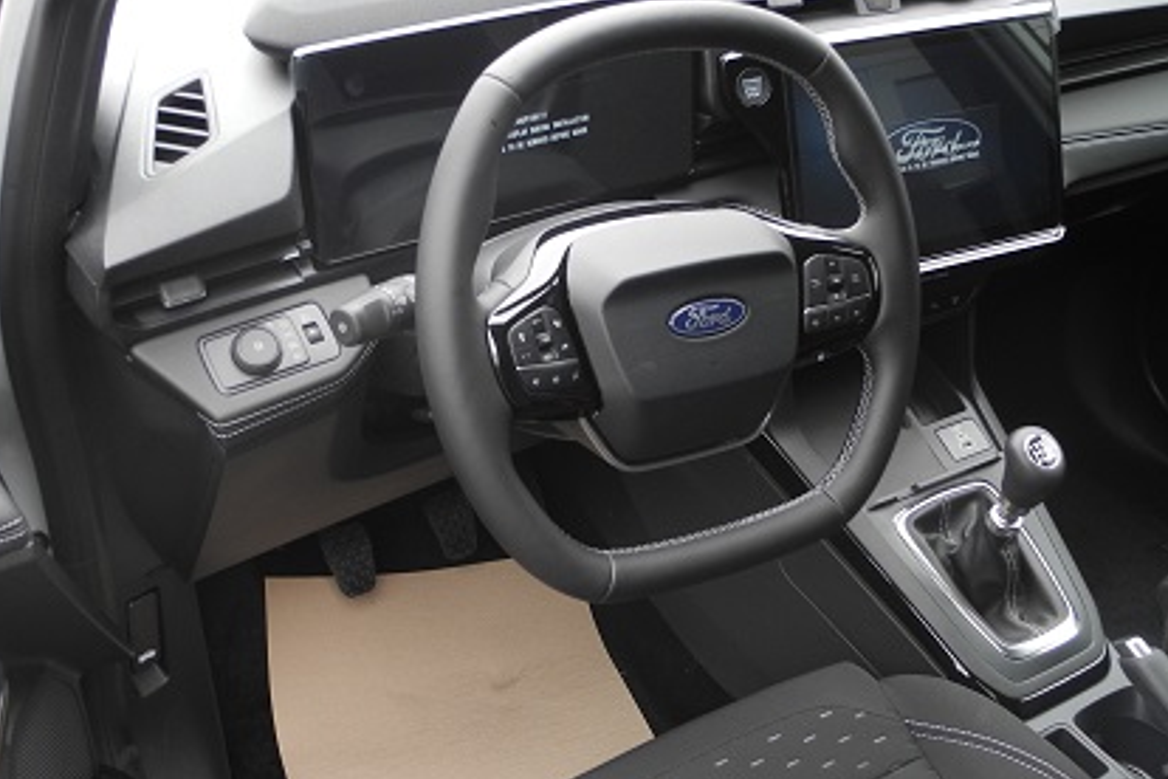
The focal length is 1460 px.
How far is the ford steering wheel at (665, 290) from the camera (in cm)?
93.3
